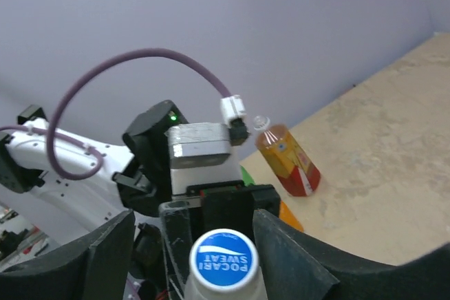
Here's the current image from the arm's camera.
If the aim is to nudge the blue cap at (222, 254) so it ends up further from the small orange bottle at (295, 170), should the gripper contact the blue cap at (222, 254) on its right or left side from the camera's perspective? Answer: Right.
If two balls were rolled at equal speed straight from the camera, one to the blue cap at (222, 254) and one to the small orange bottle at (295, 170), which object would be hit later, the blue cap at (222, 254) or the small orange bottle at (295, 170)? Answer: The small orange bottle.
Which fits the blank to make this true, closer to or farther from: 'the small orange bottle at (295, 170) is ___ the camera than the blue cap at (222, 254)'? Answer: Farther from.
Suppose a grasp at the current spot misses the small orange bottle at (295, 170). Seen from the camera, which side of the empty grasp is the small orange bottle at (295, 170) on, left or right? Answer: Right.
